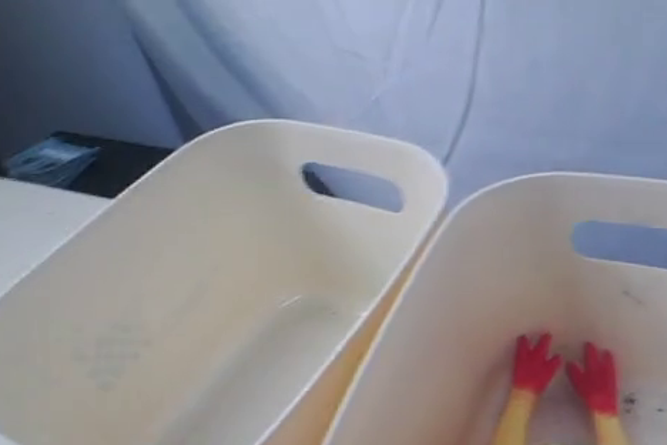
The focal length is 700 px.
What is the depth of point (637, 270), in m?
0.360
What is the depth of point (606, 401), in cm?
38.1
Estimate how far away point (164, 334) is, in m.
0.438
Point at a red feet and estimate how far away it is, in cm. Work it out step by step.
Position in the image: (592, 378)
Edges: (571, 380), (616, 377)
Size in the image = √((616 − 571)² + (380 − 377)²) = 45 px
Real size ≈ 2.5 cm
Depth = focal length × real size ÷ size in the image = 700 × 2.5 ÷ 45 = 38.9 cm
